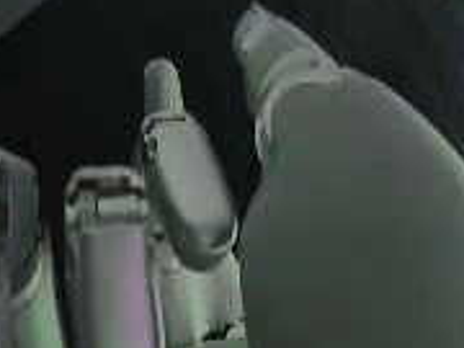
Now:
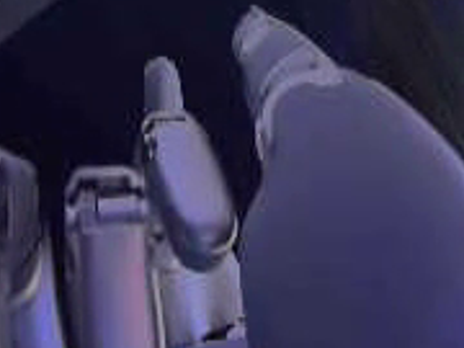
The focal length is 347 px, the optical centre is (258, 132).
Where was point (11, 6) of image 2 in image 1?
[6, 3]
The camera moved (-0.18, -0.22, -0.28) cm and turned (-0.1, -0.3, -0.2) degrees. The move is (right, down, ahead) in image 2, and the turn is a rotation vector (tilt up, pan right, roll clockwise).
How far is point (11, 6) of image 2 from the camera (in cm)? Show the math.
In image 1: (6, 3)
Lens distortion: too large to triangulate
Estimated depth ≈ 23.3 cm
